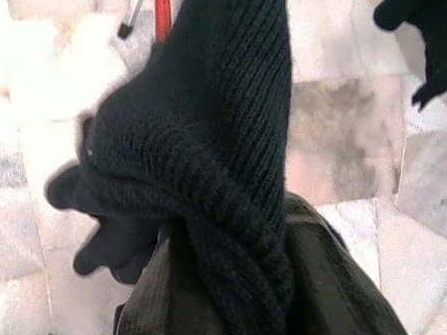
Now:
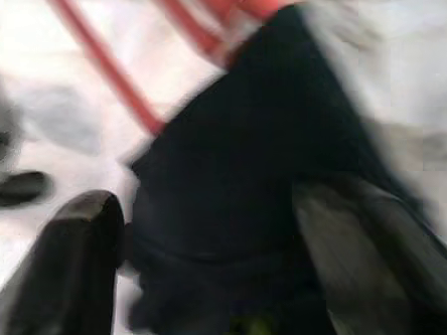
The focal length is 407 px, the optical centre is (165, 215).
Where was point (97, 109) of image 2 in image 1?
[10, 138]
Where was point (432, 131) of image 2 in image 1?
[343, 82]
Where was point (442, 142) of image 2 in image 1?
[355, 90]
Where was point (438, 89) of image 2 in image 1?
[337, 41]
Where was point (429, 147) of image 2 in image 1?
[345, 97]
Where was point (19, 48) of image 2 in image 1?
out of view
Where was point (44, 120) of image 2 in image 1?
out of view
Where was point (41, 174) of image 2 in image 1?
out of view
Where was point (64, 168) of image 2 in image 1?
out of view
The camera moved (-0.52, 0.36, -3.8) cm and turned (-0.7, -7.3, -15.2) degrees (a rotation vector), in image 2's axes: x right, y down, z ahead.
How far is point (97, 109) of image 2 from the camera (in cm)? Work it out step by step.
Match in image 1: (10, 138)
Lens distortion: small
Without the rotation = (10, 138) rotated by (0.7, 7.3, 15.2) degrees = (91, 106)
Disparity in x = 91 - 97 = -6 px, too small to triangulate
Estimated depth ≈ 85.7 cm
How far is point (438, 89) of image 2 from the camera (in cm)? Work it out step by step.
Match in image 1: (337, 41)
Lens distortion: small
Without the rotation = (337, 41) rotated by (0.7, 7.3, 15.2) degrees = (447, 85)
Disparity in x = 447 - 438 = 9 px, too small to triangulate
Estimated depth ≈ 95.5 cm
